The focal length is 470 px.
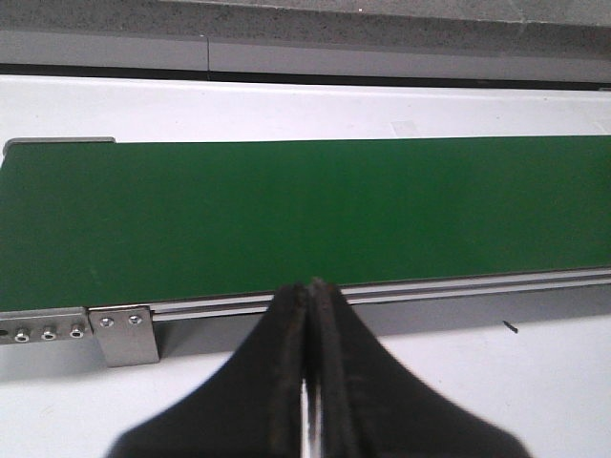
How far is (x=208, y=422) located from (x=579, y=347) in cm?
40.0

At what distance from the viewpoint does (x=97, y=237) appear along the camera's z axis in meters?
0.310

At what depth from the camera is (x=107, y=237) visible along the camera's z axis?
31.1 cm

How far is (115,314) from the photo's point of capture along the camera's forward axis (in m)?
0.278

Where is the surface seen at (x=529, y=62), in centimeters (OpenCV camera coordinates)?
(29.6, -19.3, 62.6)

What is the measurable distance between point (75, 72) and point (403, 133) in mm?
388

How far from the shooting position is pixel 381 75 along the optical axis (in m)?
0.613

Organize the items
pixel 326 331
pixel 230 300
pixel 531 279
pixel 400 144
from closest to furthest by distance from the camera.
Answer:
pixel 326 331 → pixel 230 300 → pixel 531 279 → pixel 400 144

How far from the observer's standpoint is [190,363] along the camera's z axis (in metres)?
0.330

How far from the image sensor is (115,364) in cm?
31.8

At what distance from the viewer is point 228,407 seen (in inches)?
2.54

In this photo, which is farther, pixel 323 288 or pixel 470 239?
pixel 470 239

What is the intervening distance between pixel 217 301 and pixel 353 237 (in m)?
0.107

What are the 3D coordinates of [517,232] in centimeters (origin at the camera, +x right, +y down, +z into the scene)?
(16.2, 1.9, 36.0)

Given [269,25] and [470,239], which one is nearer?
[470,239]

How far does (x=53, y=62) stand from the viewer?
54.0 centimetres

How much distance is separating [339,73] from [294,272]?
36.7 centimetres

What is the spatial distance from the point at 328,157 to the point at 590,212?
0.218 m

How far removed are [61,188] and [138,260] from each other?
3.49 inches

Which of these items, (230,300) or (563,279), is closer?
(230,300)

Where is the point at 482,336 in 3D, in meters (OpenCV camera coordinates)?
(0.140, 0.102, 0.374)

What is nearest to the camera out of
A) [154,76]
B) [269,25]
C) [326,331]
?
[326,331]

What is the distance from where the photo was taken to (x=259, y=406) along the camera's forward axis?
0.065 meters
